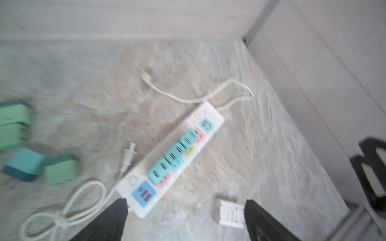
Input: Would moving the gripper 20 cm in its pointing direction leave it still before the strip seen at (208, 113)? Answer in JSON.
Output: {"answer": true}
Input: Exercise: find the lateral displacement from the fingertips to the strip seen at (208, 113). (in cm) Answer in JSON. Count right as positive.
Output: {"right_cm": 5.8}
